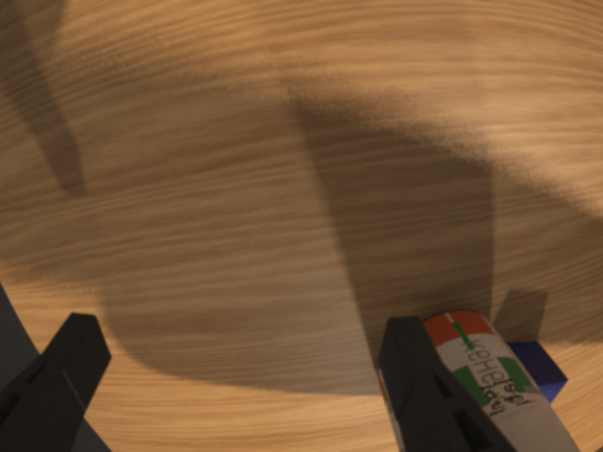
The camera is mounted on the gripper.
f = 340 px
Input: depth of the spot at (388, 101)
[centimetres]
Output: 9.2 centimetres
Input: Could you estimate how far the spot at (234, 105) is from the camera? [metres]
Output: 0.089 metres
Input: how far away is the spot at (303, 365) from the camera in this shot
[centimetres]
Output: 12.7 centimetres
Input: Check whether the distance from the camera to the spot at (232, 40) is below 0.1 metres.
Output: yep
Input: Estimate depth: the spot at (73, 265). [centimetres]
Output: 10.4 centimetres
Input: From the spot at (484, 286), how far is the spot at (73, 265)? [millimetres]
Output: 155 millimetres
